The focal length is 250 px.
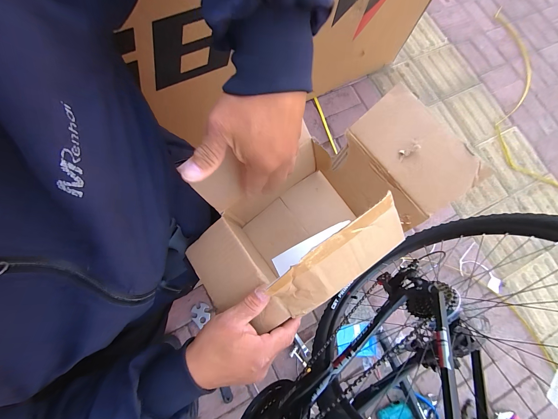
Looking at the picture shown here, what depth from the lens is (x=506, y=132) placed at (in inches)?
40.85

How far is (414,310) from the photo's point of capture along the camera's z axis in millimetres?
545

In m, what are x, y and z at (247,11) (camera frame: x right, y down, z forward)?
(-0.023, -0.141, 0.176)

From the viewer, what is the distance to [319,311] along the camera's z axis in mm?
876

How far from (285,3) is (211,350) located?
33.5cm

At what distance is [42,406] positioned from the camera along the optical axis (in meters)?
0.28

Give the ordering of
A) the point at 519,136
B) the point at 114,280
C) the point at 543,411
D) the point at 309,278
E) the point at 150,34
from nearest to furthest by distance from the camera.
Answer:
1. the point at 114,280
2. the point at 309,278
3. the point at 150,34
4. the point at 543,411
5. the point at 519,136

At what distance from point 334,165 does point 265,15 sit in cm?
25.6

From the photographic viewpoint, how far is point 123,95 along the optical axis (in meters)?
0.24

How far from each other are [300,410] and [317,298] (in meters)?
0.36

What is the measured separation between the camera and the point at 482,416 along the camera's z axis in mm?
365

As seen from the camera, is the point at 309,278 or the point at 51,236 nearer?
the point at 51,236

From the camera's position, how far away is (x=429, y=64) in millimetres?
1107

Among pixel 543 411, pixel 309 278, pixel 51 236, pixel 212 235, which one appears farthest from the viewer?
pixel 543 411

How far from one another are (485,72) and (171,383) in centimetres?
155.3

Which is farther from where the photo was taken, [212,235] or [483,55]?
[483,55]

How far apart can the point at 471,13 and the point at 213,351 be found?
170.6 cm

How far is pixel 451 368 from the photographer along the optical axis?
1.263 ft

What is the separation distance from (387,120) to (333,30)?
0.57m

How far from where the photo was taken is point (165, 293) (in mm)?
359

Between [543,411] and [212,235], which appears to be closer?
[212,235]

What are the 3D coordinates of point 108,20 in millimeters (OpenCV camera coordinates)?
(-149, -164, 215)

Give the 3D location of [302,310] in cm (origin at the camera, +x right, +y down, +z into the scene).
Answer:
(3.0, 12.5, 30.6)
